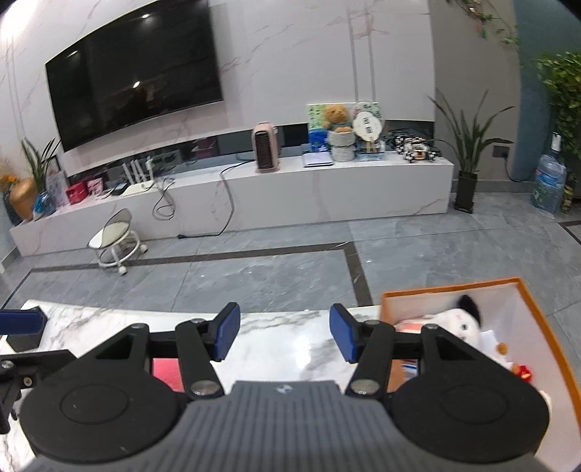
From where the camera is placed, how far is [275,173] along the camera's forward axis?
129.3cm

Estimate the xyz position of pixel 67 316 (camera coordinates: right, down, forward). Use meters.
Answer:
(-0.511, 0.165, 0.468)

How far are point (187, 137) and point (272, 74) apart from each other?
60.7 centimetres

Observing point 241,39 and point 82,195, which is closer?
point 241,39

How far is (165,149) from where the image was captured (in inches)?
58.29

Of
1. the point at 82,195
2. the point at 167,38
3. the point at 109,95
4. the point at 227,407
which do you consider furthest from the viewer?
the point at 82,195

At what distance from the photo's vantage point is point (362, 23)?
3.423 ft

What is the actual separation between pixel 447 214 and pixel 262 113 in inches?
47.09

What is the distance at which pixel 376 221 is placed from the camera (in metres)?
1.398

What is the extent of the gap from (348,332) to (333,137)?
1.334 metres

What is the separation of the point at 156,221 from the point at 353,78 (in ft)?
4.460

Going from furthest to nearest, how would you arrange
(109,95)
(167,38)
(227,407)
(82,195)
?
(82,195) > (109,95) > (167,38) > (227,407)

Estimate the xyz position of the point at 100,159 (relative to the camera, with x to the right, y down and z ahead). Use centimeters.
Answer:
(-127.5, -58.5, 148.3)

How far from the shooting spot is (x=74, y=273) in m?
1.331

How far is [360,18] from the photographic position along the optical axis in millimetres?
1027

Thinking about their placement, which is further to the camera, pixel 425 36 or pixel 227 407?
pixel 425 36

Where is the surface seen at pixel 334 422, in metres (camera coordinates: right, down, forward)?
(0.009, 0.034, 0.044)

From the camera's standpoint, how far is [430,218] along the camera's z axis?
1.369 m

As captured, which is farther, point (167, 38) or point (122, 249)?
point (122, 249)

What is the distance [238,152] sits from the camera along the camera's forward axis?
1.548 metres

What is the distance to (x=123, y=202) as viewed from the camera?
138.1 centimetres

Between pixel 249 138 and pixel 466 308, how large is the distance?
1.466m

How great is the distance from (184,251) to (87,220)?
2.623 ft
